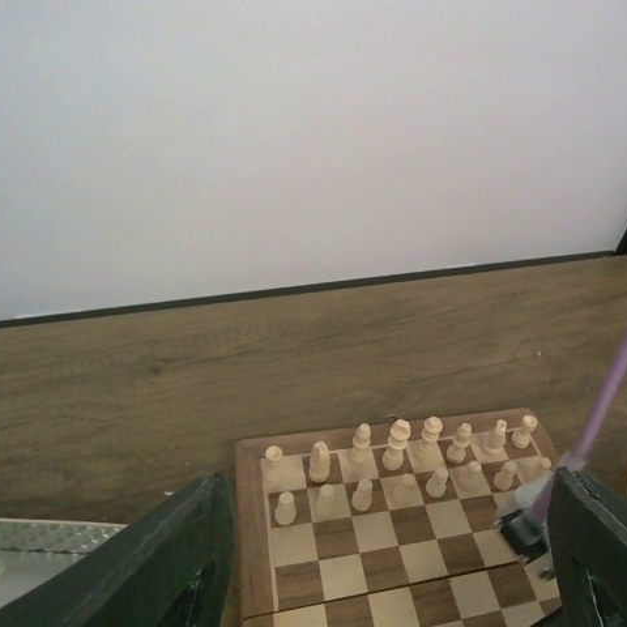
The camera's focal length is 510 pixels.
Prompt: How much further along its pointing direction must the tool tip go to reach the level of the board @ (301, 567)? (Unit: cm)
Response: about 18.3 cm

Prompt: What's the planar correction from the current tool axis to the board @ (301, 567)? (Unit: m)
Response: left 0.064 m, down 0.243 m

